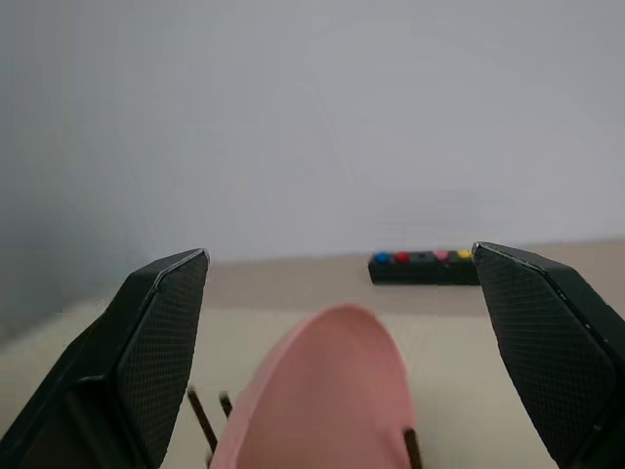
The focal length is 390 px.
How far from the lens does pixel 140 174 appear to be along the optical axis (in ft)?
2.810

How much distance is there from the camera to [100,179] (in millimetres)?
892

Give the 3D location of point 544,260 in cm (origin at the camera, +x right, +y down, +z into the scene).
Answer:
(5.1, 0.6, 8.1)

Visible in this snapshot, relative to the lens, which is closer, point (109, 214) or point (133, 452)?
point (133, 452)

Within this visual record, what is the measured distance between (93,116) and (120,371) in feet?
3.121

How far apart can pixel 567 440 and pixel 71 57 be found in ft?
3.373

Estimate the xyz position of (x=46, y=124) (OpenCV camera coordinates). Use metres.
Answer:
(-0.609, -0.251, 0.886)

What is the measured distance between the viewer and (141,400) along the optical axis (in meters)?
0.063

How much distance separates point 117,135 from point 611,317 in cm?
94.0

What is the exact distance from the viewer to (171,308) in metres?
0.074

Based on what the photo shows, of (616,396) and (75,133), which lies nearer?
(616,396)

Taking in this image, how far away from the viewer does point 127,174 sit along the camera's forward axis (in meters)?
0.867

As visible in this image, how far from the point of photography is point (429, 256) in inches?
22.91

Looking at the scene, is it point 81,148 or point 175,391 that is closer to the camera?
point 175,391

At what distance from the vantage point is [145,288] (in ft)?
0.235

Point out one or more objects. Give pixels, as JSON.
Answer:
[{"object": "black box", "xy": [424, 268]}]

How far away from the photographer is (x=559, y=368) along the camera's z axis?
0.068 metres
